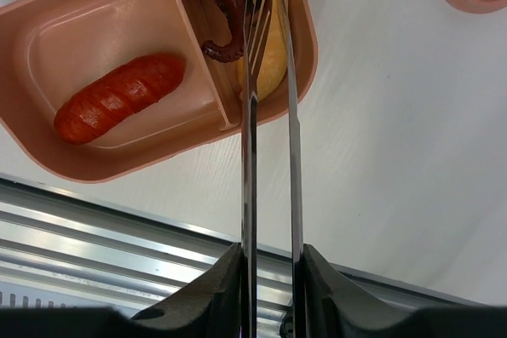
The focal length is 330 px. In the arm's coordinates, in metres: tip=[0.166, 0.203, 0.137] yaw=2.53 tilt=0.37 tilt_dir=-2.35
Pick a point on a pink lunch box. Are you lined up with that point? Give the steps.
Pink lunch box: at (34, 128)
Where the gripper would land: (263, 153)
Offset right in the image ≈ -0.146 m
Offset up in the image ≈ 0.034 m
Image right, in the arm's axes = (cos(yaw), sin(yaw)) = (cos(2.53), sin(2.53)) = (-0.819, 0.574)
Image up, in the arm's axes = (-sin(yaw), cos(yaw)) = (-0.574, -0.819)
Move = offset right · image right + offset up · image up = -0.146 · (-0.819, 0.574) + 0.034 · (-0.574, -0.819) = (0.100, -0.112) m
Target = tip + move = (0.166, 0.203) + (0.100, -0.112) = (0.266, 0.091) m
Distance to move = √(0.100² + (-0.112)²) = 0.150 m
Lined up (within 0.02 m)? 0.150 ≥ 0.02, so no
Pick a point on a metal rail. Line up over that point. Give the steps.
Metal rail: at (129, 247)
Where the gripper would land: (263, 153)
Offset right in the image ≈ -0.123 m
Offset up in the image ≈ -0.084 m
Image right, in the arm's axes = (cos(yaw), sin(yaw)) = (cos(2.53), sin(2.53)) = (-0.819, 0.574)
Image up, in the arm's axes = (-sin(yaw), cos(yaw)) = (-0.574, -0.819)
Move = offset right · image right + offset up · image up = -0.123 · (-0.819, 0.574) + (-0.084) · (-0.574, -0.819) = (0.149, -0.002) m
Target = tip + move = (0.166, 0.203) + (0.149, -0.002) = (0.315, 0.201) m
Distance to move = √(0.149² + (-0.002)²) = 0.149 m
Already lined up (within 0.02 m)? 0.149 ≥ 0.02, so no
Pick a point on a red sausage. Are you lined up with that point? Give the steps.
Red sausage: at (120, 89)
Where the gripper would land: (263, 153)
Offset right in the image ≈ -0.084 m
Offset up in the image ≈ 0.057 m
Image right, in the arm's axes = (cos(yaw), sin(yaw)) = (cos(2.53), sin(2.53)) = (-0.819, 0.574)
Image up, in the arm's axes = (-sin(yaw), cos(yaw)) = (-0.574, -0.819)
Move = offset right · image right + offset up · image up = -0.084 · (-0.819, 0.574) + 0.057 · (-0.574, -0.819) = (0.036, -0.095) m
Target = tip + move = (0.166, 0.203) + (0.036, -0.095) = (0.202, 0.108) m
Distance to move = √(0.036² + (-0.095)²) = 0.102 m
Lined up (within 0.02 m)? 0.102 ≥ 0.02, so no
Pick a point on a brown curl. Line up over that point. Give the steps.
Brown curl: at (219, 49)
Where the gripper would land: (263, 153)
Offset right in the image ≈ -0.023 m
Offset up in the image ≈ 0.078 m
Image right, in the arm's axes = (cos(yaw), sin(yaw)) = (cos(2.53), sin(2.53)) = (-0.819, 0.574)
Image up, in the arm's axes = (-sin(yaw), cos(yaw)) = (-0.574, -0.819)
Move = offset right · image right + offset up · image up = -0.023 · (-0.819, 0.574) + 0.078 · (-0.574, -0.819) = (-0.026, -0.077) m
Target = tip + move = (0.166, 0.203) + (-0.026, -0.077) = (0.140, 0.126) m
Distance to move = √((-0.026)² + (-0.077)²) = 0.081 m
Already lined up (within 0.02 m)? 0.081 ≥ 0.02, so no
